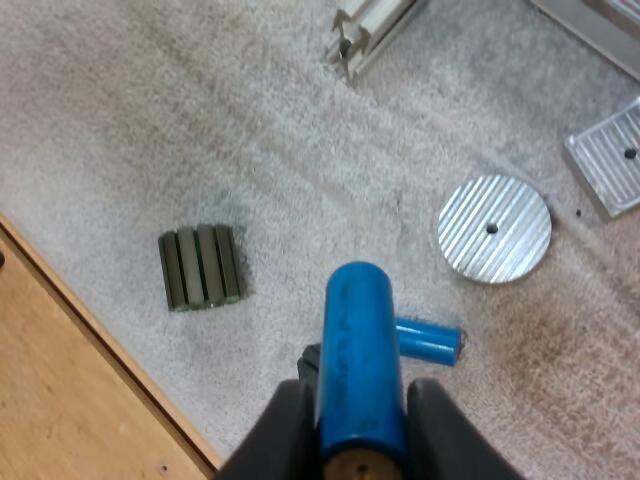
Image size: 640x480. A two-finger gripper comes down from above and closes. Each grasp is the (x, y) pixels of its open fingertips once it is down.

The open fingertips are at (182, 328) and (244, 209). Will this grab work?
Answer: Yes

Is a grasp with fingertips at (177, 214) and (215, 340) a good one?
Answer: Yes

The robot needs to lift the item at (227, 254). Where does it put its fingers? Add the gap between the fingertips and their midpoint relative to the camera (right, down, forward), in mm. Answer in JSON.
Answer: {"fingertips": [[152, 270], [276, 266]], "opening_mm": 78, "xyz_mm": [-64, 10, 339]}

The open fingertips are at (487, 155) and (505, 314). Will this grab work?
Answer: Yes

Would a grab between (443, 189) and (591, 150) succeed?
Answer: No

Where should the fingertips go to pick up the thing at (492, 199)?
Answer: [[428, 266], [567, 197]]

